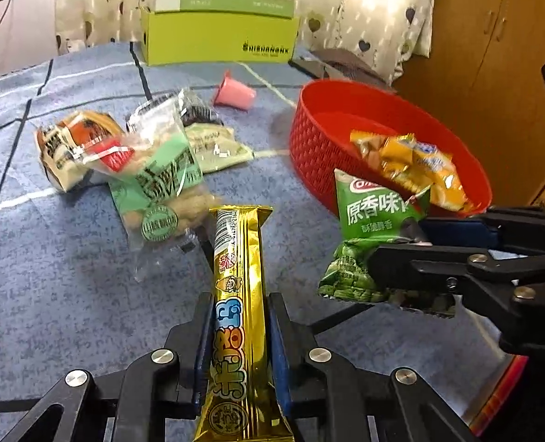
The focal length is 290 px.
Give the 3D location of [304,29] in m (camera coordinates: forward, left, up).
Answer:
(0.769, -0.123, 0.619)

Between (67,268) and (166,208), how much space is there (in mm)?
76

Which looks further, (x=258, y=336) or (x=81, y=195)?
(x=81, y=195)

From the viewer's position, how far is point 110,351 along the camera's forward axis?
0.386 feet

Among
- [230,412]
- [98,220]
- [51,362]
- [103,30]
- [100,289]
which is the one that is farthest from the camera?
[103,30]

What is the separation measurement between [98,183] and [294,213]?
0.15 metres

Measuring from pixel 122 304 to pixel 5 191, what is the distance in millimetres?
161

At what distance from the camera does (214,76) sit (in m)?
0.37

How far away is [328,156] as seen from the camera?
0.20 metres

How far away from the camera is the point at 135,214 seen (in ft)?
0.52

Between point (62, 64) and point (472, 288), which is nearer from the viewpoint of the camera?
point (472, 288)

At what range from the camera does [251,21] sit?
0.40 meters

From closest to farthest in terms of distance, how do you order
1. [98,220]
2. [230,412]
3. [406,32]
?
[230,412], [98,220], [406,32]

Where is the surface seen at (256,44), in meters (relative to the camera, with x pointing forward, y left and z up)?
(0.436, 0.019, 0.315)

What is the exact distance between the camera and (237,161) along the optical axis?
0.22 m

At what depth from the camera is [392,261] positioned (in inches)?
4.29

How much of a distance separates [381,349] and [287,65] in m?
0.49

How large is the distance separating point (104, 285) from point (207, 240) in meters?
0.07

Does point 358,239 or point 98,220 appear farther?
point 98,220

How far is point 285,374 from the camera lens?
0.233 ft

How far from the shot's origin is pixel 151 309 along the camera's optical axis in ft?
0.46

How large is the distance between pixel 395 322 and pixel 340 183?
0.326 feet

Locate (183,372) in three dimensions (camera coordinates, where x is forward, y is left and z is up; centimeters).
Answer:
(6.8, 2.4, -4.2)
